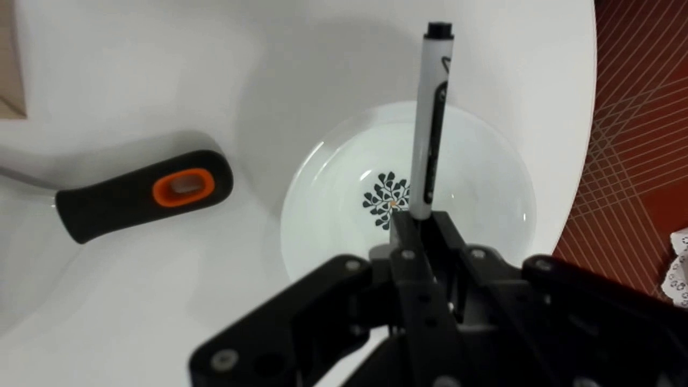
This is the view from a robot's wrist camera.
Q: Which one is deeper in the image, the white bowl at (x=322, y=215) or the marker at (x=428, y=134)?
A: the white bowl
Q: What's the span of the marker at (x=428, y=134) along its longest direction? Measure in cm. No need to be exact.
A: 8 cm
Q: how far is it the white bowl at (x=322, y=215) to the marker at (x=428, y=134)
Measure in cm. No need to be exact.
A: 13 cm
